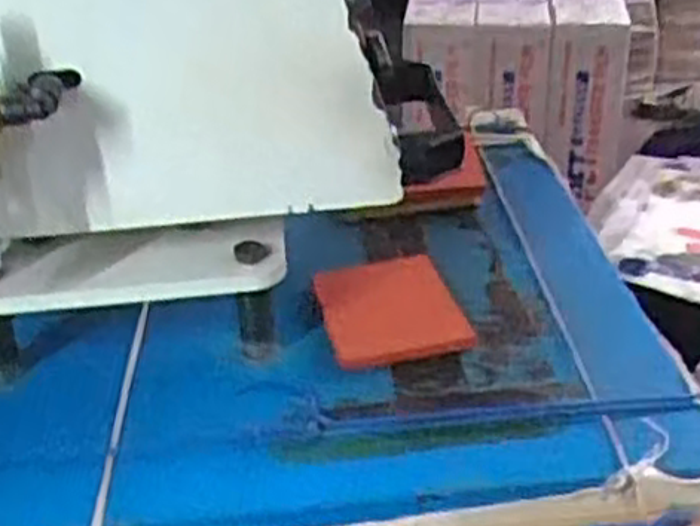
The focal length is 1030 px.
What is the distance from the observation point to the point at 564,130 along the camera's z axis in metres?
2.316

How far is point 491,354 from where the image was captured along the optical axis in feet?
1.935

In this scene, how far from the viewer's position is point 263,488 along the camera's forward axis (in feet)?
1.681

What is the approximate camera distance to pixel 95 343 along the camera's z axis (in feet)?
1.861

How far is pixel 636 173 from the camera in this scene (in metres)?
1.839

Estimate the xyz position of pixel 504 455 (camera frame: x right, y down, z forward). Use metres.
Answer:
(0.076, 0.096, 0.521)

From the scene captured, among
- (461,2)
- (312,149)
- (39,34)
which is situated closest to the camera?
(39,34)

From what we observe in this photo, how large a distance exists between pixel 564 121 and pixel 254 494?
1904mm

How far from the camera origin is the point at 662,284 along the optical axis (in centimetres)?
153.9

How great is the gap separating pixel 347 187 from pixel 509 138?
1.016ft

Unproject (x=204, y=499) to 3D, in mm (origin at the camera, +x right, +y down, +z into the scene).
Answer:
(-72, 117, 507)

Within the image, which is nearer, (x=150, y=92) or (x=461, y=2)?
(x=150, y=92)

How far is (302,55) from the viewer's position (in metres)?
0.501

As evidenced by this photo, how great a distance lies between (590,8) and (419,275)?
2019 millimetres

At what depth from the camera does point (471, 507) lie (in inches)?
19.81

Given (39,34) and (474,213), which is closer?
(39,34)

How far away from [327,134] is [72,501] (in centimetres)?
22.5

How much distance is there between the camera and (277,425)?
21.31 inches

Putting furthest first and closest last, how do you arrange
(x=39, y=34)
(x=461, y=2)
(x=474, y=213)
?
(x=461, y=2), (x=474, y=213), (x=39, y=34)

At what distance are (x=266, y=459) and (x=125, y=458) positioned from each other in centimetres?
7.3

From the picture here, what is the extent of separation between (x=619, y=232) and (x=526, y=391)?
1179 mm

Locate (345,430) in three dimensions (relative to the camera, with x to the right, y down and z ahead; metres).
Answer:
(-0.003, 0.087, 0.537)

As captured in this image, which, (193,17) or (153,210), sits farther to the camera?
(153,210)
